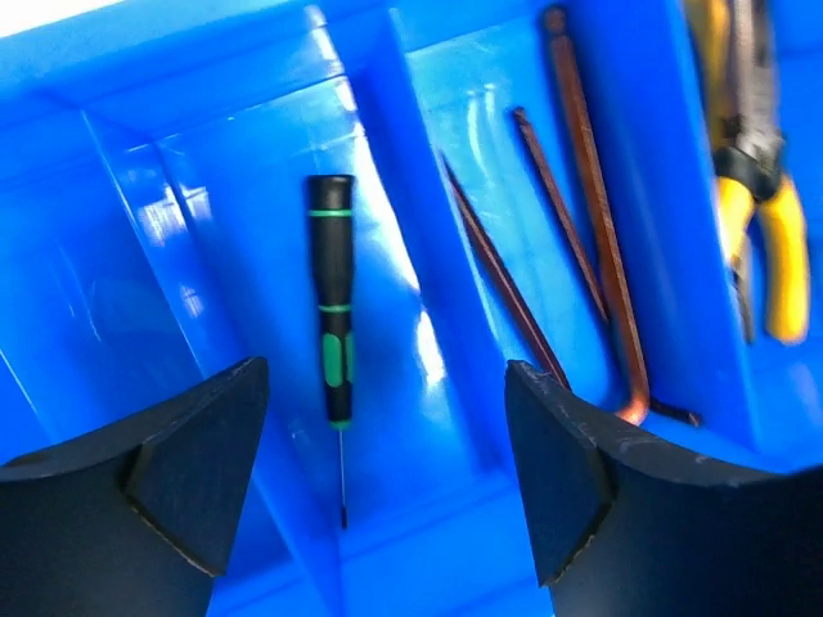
Sideways adjustment for the yellow-handled pliers? Measure in inches. Just the number. Use signs: + is right.
+5.8
Sideways adjustment for the blue tray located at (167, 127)? Measure in inches. Just the number. Use signs: + is right.
-2.9
Sideways adjustment for the thin green-handled screwdriver? Measure in inches. Just the number. Use signs: + is right.
-0.8
